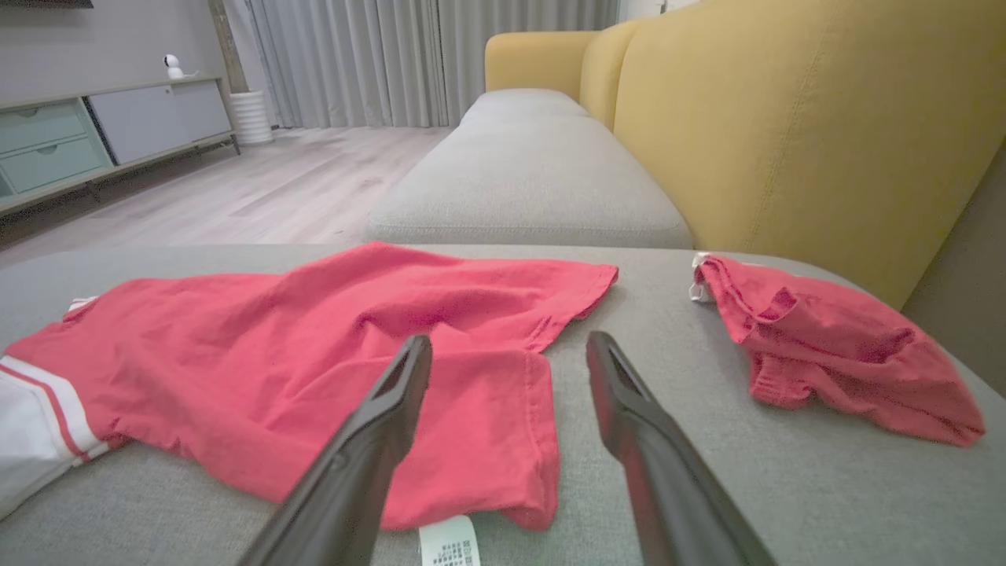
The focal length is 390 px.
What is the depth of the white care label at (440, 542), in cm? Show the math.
Physical span ≈ 2.5 cm
Edge pixels: (420, 544), (475, 540)
Span in the image = sqrt((475 - 420)^2 + (544 - 540)^2) = 55 px
Depth = focal length * physical span / span in the image = 390 * 2.5 / 55 = 17.7 cm
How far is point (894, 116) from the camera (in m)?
0.430
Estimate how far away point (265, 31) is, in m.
3.199
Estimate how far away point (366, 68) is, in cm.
330.7
